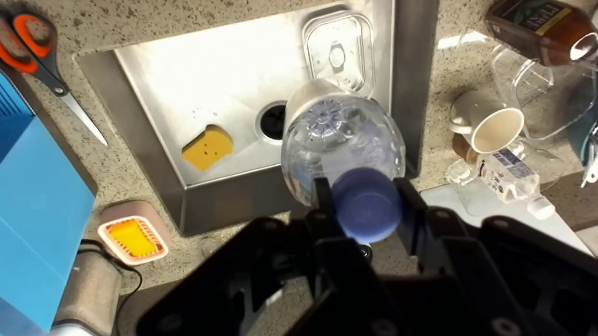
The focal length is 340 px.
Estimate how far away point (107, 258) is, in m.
0.681
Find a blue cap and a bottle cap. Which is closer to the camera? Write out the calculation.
Blue cap: at (366, 197), depth ≈ 14.8 cm
Bottle cap: at (540, 208), depth ≈ 66.4 cm
Depths: 14.8 < 66.4
Closer to the camera: blue cap
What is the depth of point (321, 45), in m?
0.667
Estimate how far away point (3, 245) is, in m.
0.359
